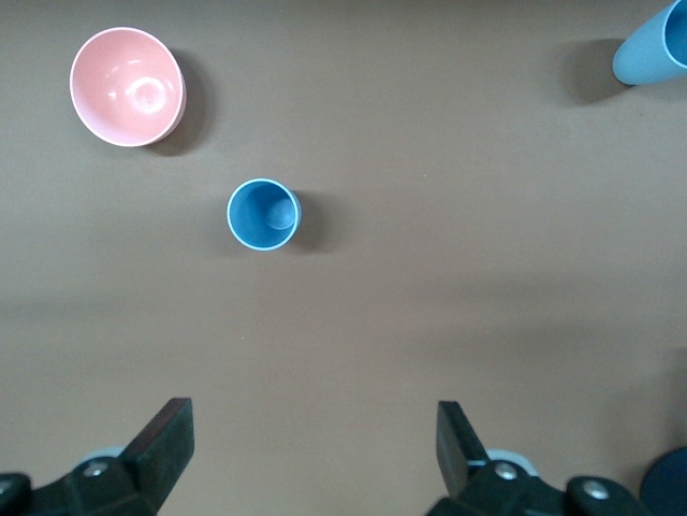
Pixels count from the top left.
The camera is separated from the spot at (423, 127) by 54 cm.
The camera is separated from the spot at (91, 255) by 58 cm.
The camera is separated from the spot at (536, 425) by 60 cm.
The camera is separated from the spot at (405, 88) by 53 cm.
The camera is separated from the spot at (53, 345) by 60 cm.
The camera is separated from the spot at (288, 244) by 57 cm.
